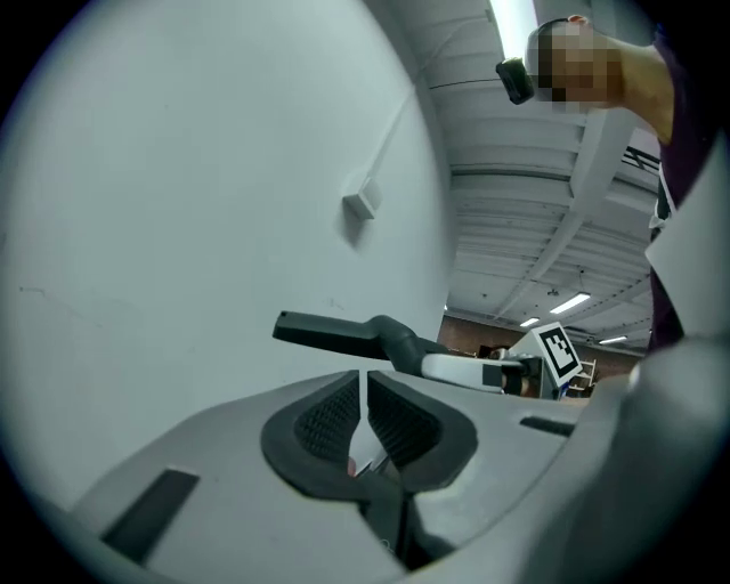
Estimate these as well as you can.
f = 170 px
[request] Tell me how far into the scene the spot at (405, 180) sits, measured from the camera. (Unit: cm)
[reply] Approx. 58.7 cm
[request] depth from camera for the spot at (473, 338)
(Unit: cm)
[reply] Approx. 507.5 cm
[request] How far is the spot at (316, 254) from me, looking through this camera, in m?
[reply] Approx. 0.329 m
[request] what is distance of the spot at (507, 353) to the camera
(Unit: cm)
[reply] Approx. 17.8 cm
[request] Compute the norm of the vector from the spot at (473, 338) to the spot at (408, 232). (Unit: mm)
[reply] Approx. 5847 mm
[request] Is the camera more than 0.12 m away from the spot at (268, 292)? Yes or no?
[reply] Yes
